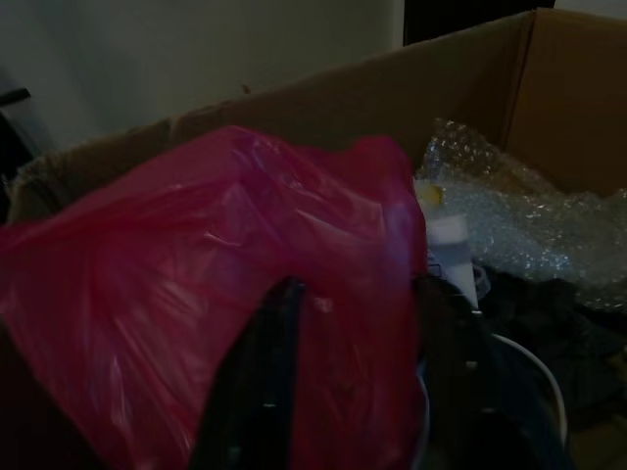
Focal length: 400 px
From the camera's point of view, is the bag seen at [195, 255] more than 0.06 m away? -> Yes
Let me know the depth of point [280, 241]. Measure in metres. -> Depth: 0.125 m.
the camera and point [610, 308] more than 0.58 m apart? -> No
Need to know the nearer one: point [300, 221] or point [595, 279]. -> Closer: point [300, 221]
